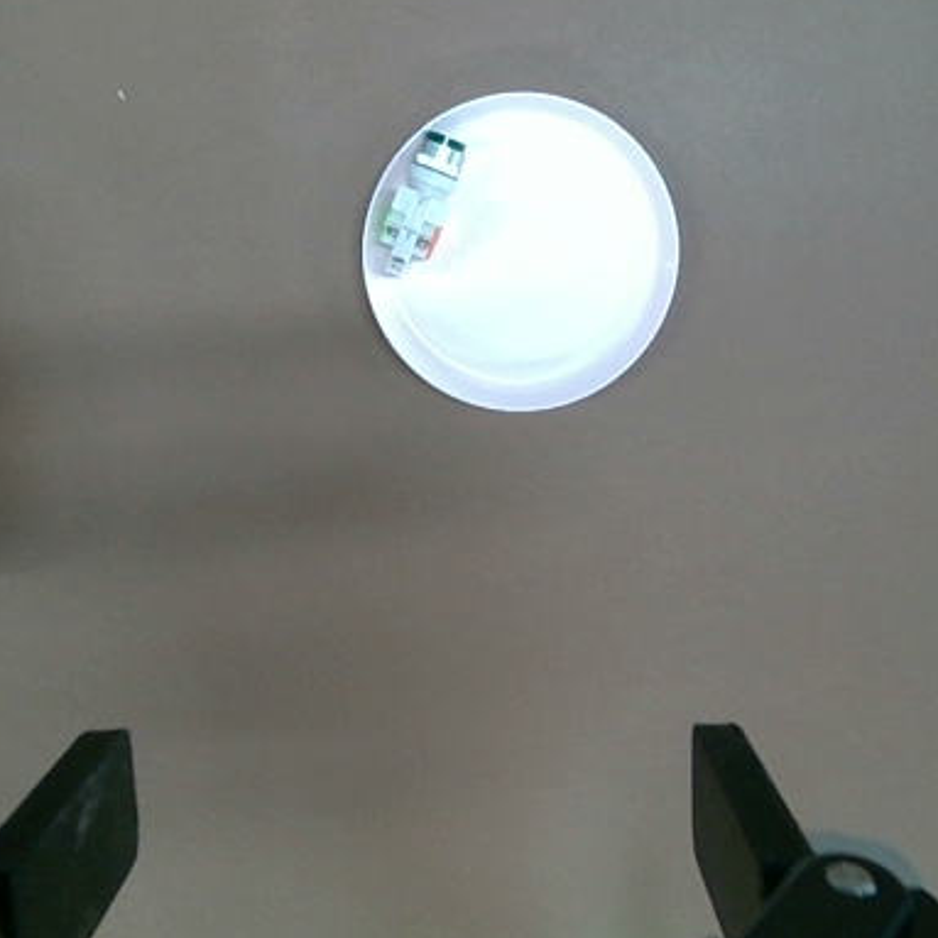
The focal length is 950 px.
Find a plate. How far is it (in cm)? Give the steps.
Position in the image: (537, 300)
Opposite edges: (520, 94), (520, 410)
Size in pixels = 410 − 94 = 316 px
True size ≈ 18.4 cm
Depth = focal length × true size ÷ size in pixels = 950 × 18.4 ÷ 316 = 55.3 cm
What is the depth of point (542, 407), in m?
0.568
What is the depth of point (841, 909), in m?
0.099
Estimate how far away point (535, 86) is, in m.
0.550
